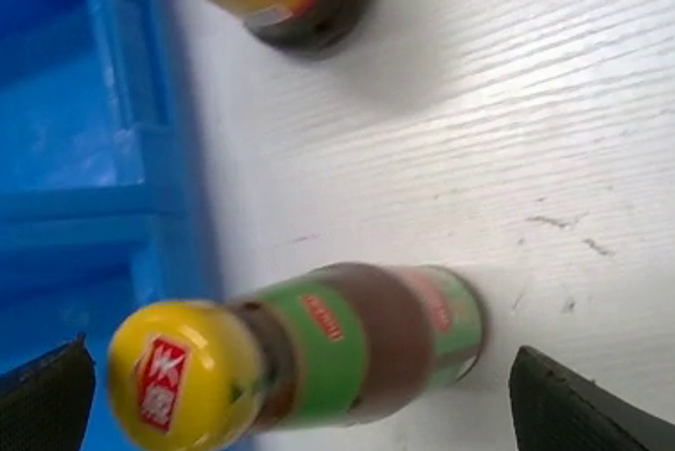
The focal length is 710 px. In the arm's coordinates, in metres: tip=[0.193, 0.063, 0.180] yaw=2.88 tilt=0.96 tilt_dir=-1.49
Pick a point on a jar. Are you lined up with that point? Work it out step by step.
Jar: pixel (341, 344)
Where the gripper would land, going straight down: (429, 334)
Gap right in the picture: about -0.009 m
Gap up in the picture: about 0.000 m
Picture right, in the arm's axes = (cos(yaw), sin(yaw)) = (cos(2.88), sin(2.88)) = (-0.966, 0.259)
Picture up, in the arm's axes = (-sin(yaw), cos(yaw)) = (-0.259, -0.966)
Move = gap right * picture right + gap up * picture up = -0.009 * (-0.966, 0.259) + 0.000 * (-0.259, -0.966) = (0.009, -0.002) m
Target = tip + move = (0.193, 0.063) + (0.009, -0.002) = (0.202, 0.061) m
Length of the move = sqrt(0.009^2 + (-0.002)^2) = 0.009 m
Lined up (within 0.02 m)? 0.009 < 0.02, so yes
